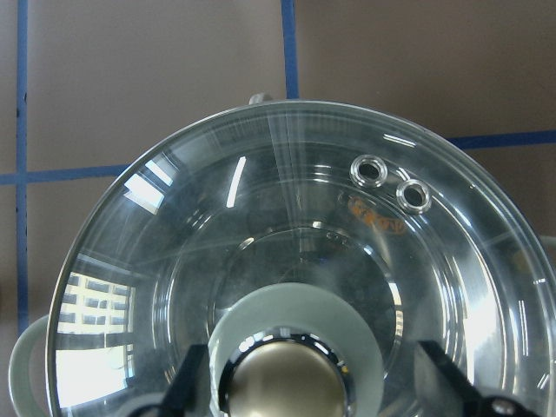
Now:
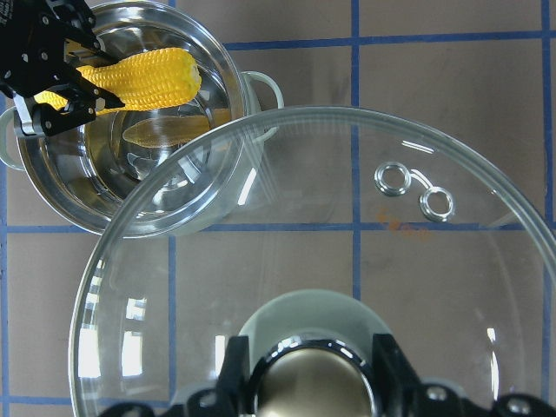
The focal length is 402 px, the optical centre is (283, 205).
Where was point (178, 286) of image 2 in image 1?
out of view
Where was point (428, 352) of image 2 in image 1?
out of view
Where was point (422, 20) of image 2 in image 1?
out of view
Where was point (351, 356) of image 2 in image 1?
moved
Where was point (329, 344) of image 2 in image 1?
moved
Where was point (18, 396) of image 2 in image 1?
out of view
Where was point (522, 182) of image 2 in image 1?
out of view
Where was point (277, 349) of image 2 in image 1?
moved
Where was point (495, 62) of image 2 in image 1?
out of view
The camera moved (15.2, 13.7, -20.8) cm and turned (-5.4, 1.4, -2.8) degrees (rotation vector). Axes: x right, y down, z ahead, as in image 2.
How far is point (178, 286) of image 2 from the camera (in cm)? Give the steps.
Match in image 1: out of view, so can't triangulate
Estimated depth ≈ 48.3 cm
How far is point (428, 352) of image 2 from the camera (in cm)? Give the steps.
Match in image 1: out of view, so can't triangulate
Estimated depth ≈ 49.0 cm
